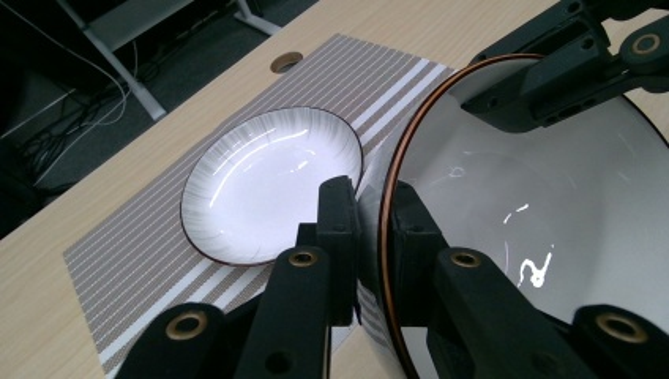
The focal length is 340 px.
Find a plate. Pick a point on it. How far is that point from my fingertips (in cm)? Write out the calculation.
Where the fingertips would meet: pixel (363, 212), depth ≈ 11.4 cm
Plate: pixel (259, 174), depth ≈ 35.9 cm
Ahead = object depth − fingertip depth = 35.9 − 11.4 = 24.5 cm
Right of the fingertips ≈ -8.8 cm
Down from the fingertips ≈ -2.3 cm
Distance = √(ahead² + right² + down²) = √(24.5² + (-8.8)² + (-2.3)²) = 26.1 cm
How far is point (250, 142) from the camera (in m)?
0.38
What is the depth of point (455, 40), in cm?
41.6
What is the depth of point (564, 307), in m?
0.14
